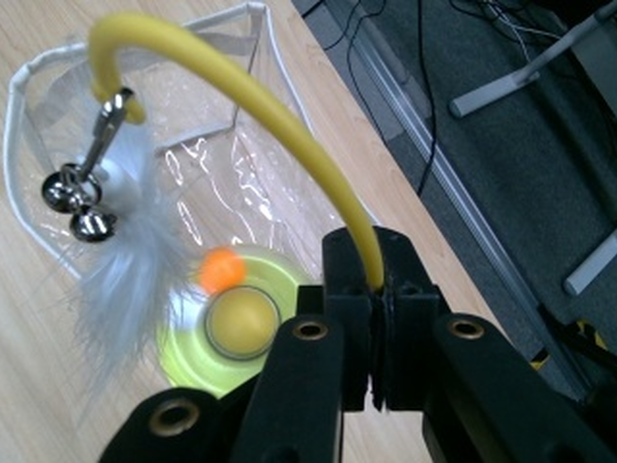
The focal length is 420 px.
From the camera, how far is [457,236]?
1.373m

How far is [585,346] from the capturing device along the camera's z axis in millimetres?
1277

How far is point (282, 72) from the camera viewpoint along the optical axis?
550 mm

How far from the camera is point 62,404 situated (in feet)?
1.309

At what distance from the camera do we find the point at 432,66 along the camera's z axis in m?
1.494

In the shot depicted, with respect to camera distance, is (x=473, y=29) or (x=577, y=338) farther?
(x=473, y=29)

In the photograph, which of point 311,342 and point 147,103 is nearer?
point 311,342

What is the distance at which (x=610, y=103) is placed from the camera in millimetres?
1381

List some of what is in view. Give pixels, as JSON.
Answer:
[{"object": "wand", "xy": [240, 91]}]

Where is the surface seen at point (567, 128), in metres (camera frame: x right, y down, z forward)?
(1.048, -0.417, 1.632)

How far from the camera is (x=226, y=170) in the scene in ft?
1.638

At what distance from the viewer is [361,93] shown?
54.15 inches

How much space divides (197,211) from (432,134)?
113.4 centimetres

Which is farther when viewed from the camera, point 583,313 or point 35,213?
point 583,313

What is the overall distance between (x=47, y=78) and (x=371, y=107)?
1066mm

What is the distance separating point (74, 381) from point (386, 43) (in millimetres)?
1415

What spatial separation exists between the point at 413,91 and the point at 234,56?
1050 millimetres

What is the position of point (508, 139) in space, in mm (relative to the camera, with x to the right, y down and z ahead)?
(743, -341, 1518)
